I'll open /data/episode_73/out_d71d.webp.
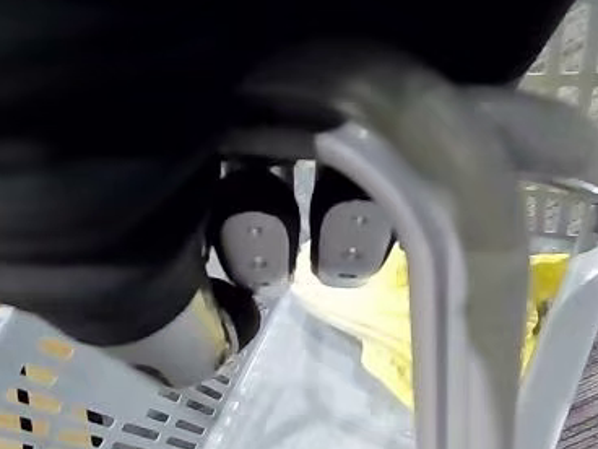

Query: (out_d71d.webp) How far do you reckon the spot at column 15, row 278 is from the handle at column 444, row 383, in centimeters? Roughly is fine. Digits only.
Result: 6
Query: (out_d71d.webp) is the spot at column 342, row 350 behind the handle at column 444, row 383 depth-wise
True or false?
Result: True.
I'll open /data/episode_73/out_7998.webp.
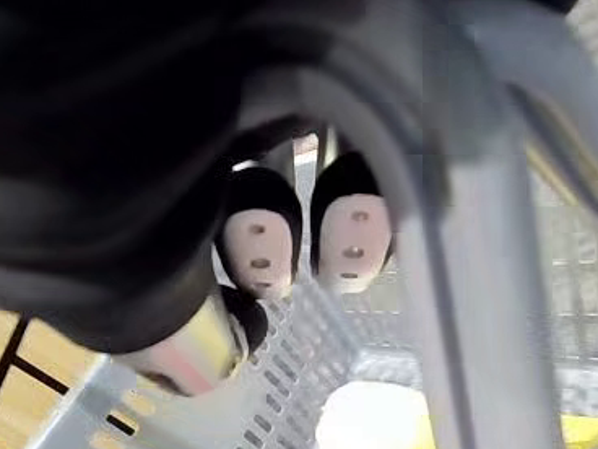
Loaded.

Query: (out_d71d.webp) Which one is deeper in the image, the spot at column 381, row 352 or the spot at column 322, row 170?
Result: spot at column 381, row 352
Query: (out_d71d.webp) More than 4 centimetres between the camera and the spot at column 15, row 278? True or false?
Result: True.
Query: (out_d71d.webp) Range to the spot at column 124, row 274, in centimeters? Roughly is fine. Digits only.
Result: 7
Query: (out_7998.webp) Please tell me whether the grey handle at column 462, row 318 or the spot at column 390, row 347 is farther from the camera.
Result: spot at column 390, row 347
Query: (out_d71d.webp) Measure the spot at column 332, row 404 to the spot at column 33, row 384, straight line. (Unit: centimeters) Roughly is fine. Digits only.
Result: 20
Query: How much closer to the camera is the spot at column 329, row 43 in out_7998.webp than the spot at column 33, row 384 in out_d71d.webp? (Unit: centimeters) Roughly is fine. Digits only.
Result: 19
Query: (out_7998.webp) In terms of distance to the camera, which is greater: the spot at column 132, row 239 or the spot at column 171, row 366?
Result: spot at column 171, row 366
